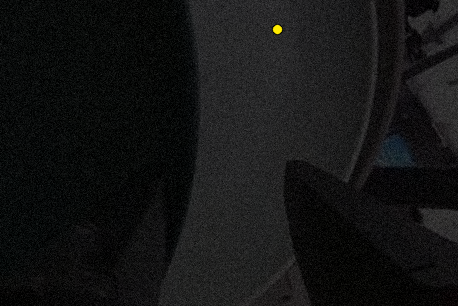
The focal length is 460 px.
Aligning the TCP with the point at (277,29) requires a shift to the right.
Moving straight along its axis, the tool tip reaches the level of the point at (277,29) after 93 mm.
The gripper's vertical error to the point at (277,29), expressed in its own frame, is 20 mm up.
